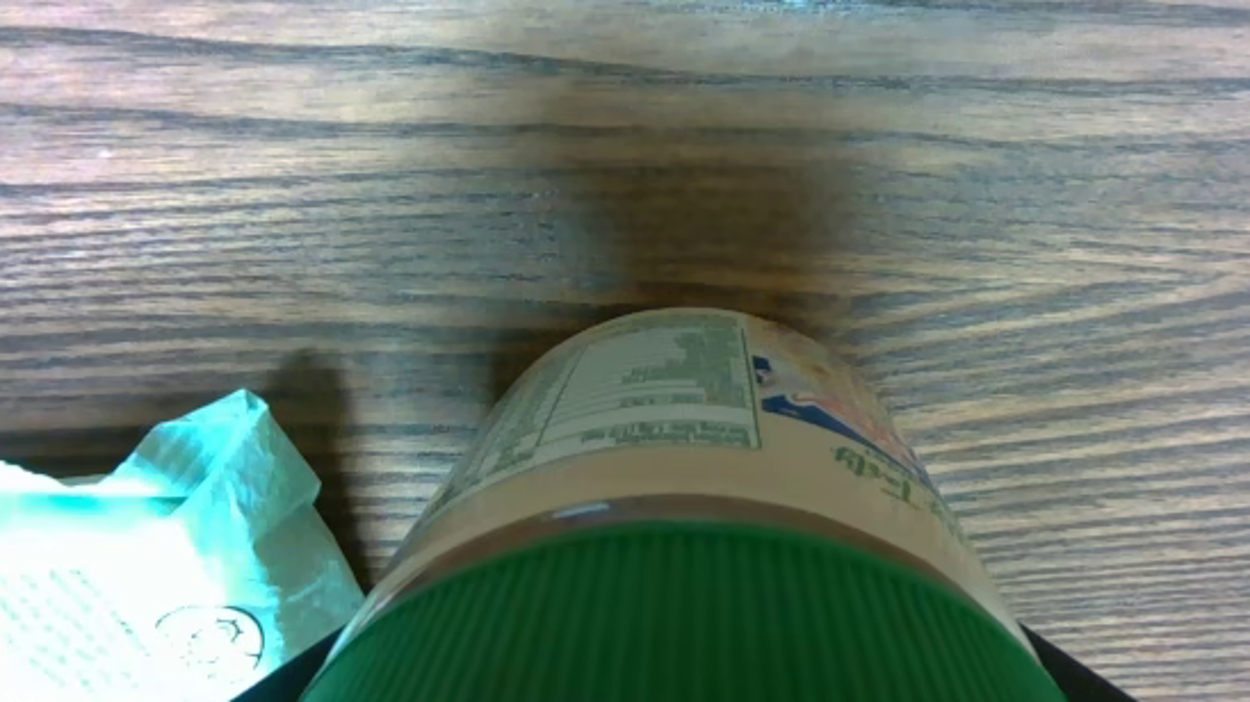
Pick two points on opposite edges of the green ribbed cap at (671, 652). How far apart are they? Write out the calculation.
Physical size ≈ 5.9 cm
Edge pixels: (341, 652), (1025, 652)
Apparent size = 1025 − 341 = 684 px
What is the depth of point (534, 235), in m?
0.105
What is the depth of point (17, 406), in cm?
11.4
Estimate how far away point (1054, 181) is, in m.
0.103
